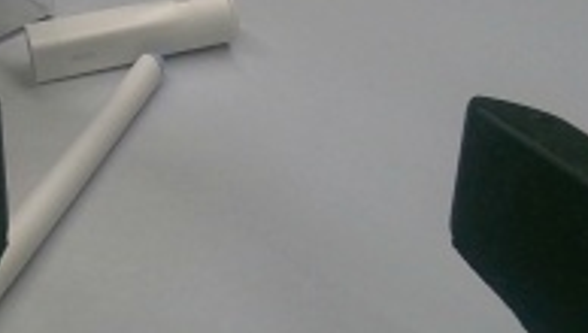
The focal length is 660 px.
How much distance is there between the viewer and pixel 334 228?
0.732 feet

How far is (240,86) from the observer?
274 millimetres

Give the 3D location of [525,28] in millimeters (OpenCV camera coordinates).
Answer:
(109, -67, 339)

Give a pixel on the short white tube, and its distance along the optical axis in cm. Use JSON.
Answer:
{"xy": [128, 37], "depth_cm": 26.1}

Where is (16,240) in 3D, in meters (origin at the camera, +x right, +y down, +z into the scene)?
(-0.081, 0.022, 0.184)

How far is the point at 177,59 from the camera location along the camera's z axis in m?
0.28

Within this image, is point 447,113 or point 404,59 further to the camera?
point 404,59

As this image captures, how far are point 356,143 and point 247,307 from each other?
87 millimetres

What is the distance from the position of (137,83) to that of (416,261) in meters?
0.12

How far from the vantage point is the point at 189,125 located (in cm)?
25.0

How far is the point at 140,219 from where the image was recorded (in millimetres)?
211

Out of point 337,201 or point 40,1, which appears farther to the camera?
point 40,1

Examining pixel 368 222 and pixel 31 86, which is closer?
pixel 368 222

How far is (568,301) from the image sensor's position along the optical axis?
86 mm

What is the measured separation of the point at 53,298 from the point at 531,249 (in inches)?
5.43

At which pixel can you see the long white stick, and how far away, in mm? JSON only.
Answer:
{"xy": [68, 177], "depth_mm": 206}

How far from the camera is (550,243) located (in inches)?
3.45

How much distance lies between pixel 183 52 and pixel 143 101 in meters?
0.04

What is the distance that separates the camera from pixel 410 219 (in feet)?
0.76
